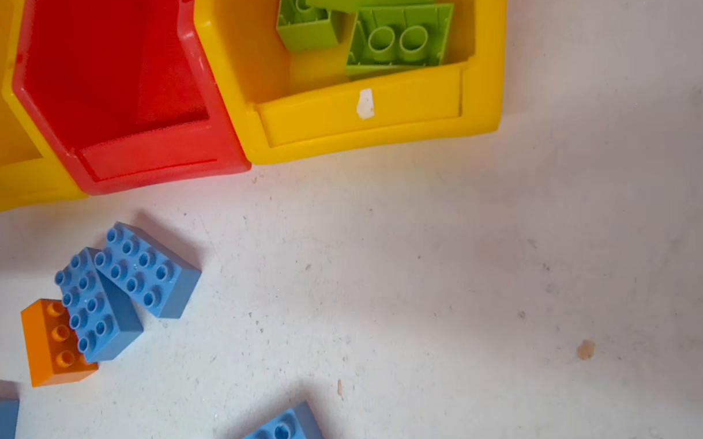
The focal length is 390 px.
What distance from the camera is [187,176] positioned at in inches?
8.67

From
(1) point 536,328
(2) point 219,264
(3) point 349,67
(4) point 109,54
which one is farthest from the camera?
(4) point 109,54

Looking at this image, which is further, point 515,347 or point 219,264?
point 219,264

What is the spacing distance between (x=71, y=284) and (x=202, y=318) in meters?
0.096

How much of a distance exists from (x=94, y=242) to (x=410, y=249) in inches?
8.85

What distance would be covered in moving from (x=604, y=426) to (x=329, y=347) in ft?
0.404

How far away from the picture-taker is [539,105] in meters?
0.205

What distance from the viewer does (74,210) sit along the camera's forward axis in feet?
0.909

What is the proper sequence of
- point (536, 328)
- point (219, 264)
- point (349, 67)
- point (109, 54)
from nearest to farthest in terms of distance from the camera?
point (536, 328)
point (349, 67)
point (219, 264)
point (109, 54)

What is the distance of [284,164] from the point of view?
0.236 m

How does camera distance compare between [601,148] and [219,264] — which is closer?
[601,148]

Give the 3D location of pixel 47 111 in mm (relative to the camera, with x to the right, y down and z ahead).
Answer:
(-175, -58, 213)

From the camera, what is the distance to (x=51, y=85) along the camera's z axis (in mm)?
218

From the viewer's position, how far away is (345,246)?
0.213 meters

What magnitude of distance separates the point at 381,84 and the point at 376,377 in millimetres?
130

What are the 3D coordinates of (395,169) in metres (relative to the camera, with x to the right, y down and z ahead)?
(0.022, -0.024, 0.217)

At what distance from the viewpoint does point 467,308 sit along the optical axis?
0.620 ft

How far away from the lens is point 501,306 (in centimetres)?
18.5

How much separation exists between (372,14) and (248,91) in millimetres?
74

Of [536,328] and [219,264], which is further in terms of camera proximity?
[219,264]

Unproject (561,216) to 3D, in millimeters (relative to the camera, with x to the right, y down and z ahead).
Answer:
(96, 0, 189)

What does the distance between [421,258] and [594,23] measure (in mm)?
134

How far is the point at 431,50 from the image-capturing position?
8.02 inches
